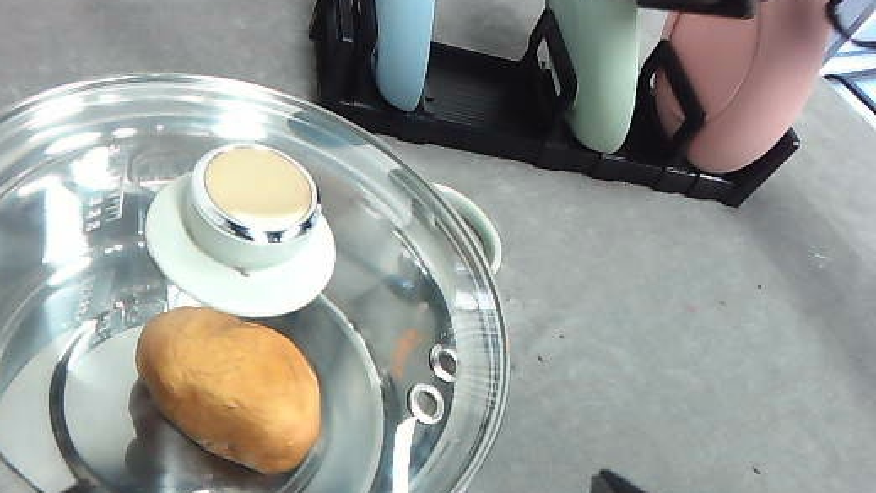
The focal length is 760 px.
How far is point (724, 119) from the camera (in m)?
0.626
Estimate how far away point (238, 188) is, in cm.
26.7
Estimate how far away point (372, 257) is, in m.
0.399
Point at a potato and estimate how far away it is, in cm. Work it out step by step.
Location: (237, 387)
Edges: (137, 349), (320, 422)
Span in pixels = sqrt((320 - 137)^2 + (422 - 349)^2) = 197 px
Physical span ≈ 8.9 cm
Distance from the camera = focal length * physical span / span in pixels = 760 * 8.9 / 197 = 34.3 cm
